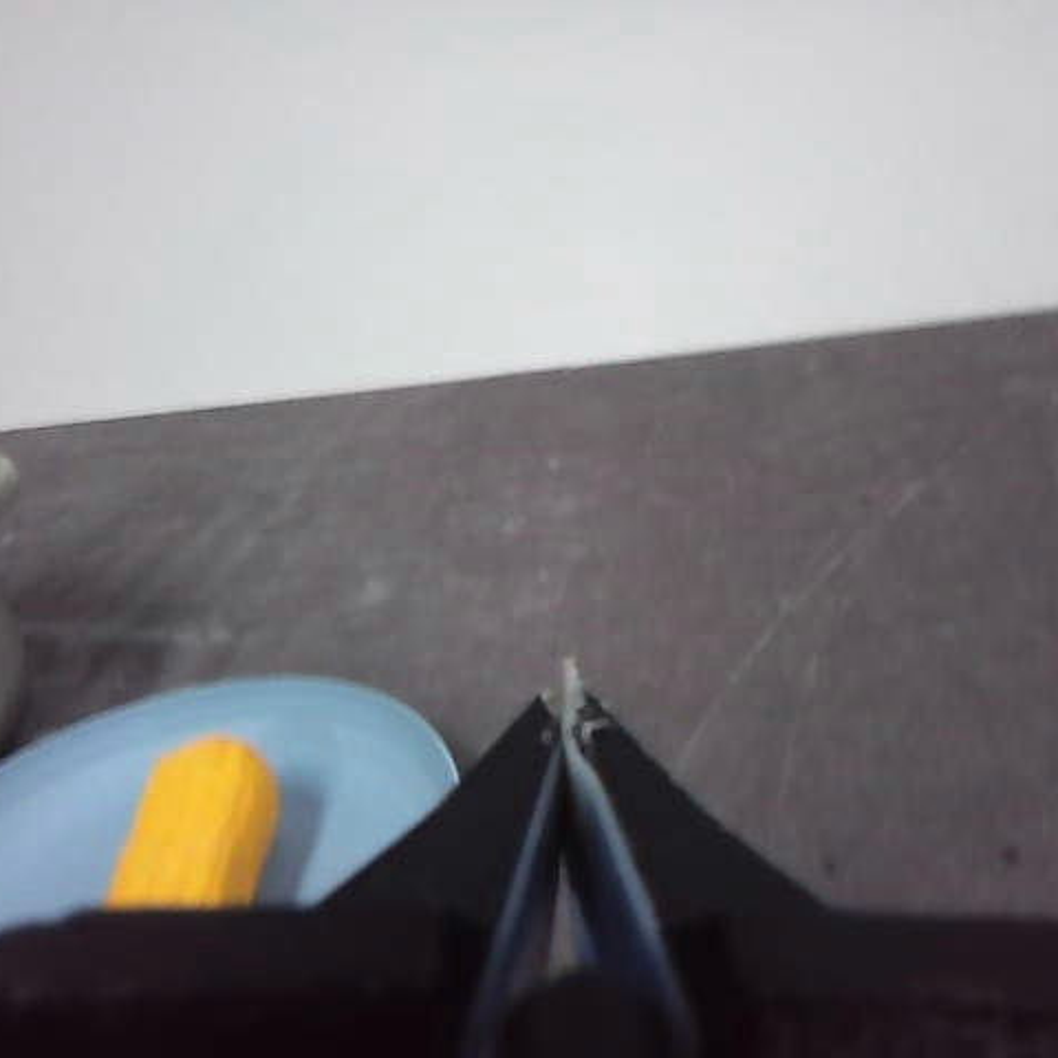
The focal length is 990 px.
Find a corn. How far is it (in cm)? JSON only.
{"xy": [203, 825], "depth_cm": 29.9}
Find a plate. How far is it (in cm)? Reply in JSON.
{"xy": [23, 847], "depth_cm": 34.8}
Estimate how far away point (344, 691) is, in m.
0.38
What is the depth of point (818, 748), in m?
0.35
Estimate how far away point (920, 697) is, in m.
0.36
